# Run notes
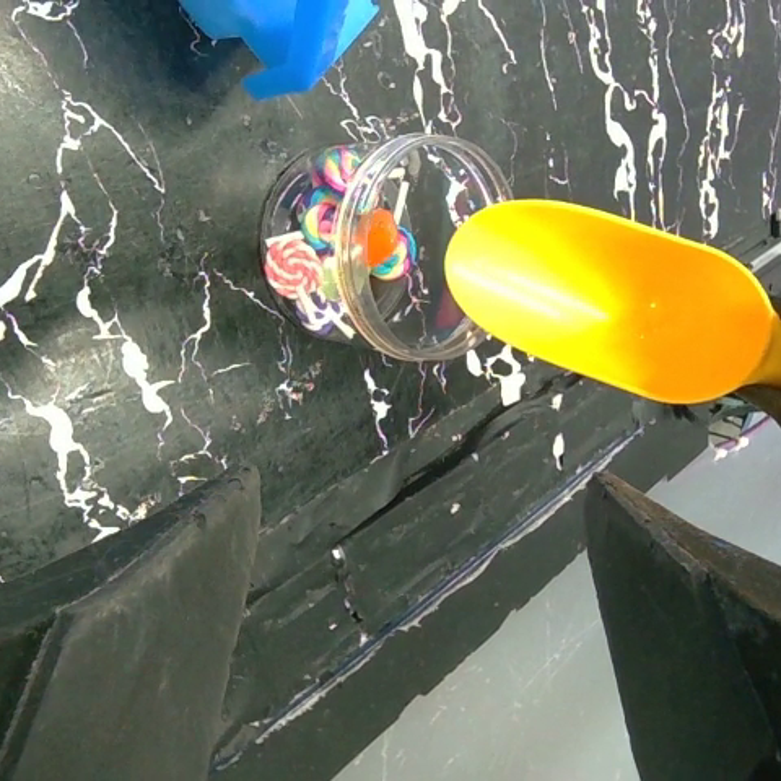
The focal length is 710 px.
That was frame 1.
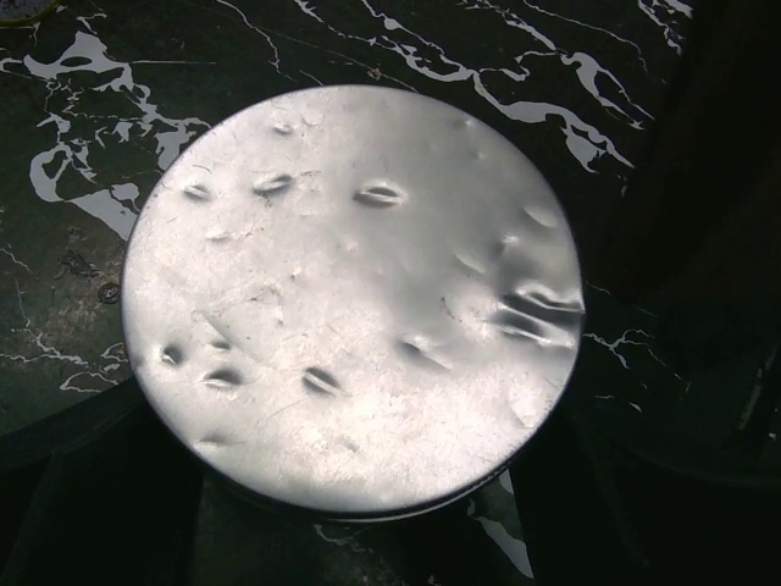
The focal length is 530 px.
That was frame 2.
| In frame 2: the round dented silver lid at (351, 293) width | 7.8 cm |
